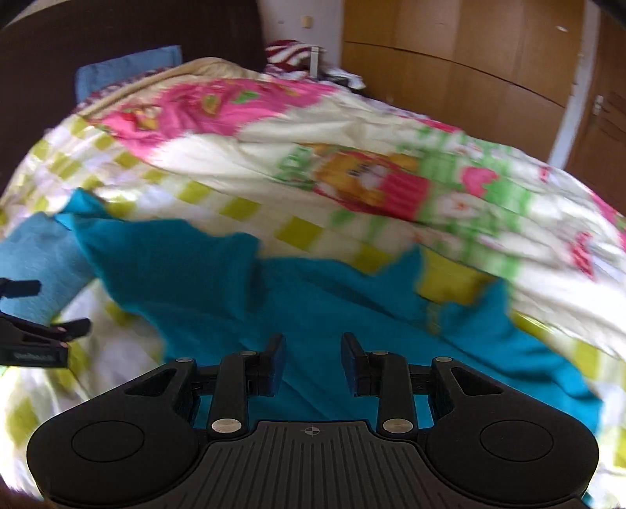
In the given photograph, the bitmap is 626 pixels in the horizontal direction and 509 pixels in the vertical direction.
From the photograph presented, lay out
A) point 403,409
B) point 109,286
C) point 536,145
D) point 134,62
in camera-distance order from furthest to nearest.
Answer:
1. point 536,145
2. point 134,62
3. point 109,286
4. point 403,409

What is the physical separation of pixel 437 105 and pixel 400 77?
328 millimetres

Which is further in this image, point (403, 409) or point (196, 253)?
point (196, 253)

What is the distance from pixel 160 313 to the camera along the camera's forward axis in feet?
0.875

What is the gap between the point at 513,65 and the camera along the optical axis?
116.2 centimetres

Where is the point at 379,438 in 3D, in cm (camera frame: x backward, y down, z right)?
(-5.3, 3.5, 1.4)

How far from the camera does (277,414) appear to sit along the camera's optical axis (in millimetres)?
226

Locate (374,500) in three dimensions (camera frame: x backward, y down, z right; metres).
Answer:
(-0.038, 0.039, 0.010)

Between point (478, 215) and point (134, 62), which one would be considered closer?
point (478, 215)

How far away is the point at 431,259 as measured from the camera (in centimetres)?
33.5

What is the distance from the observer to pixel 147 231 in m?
0.350

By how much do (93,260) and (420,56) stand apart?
2114 millimetres

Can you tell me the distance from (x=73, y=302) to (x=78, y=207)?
215 millimetres

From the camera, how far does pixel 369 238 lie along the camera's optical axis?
395 millimetres

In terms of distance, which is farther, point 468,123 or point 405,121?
point 468,123

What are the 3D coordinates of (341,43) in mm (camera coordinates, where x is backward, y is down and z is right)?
(-1721, -1711, 205)

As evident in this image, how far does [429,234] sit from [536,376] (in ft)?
0.788

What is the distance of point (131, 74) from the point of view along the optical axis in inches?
24.05

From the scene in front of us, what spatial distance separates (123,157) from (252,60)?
0.928 meters

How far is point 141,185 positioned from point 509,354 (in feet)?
2.060

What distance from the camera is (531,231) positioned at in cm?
39.7

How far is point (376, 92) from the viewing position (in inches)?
72.59

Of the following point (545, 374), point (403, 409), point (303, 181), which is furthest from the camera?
point (303, 181)
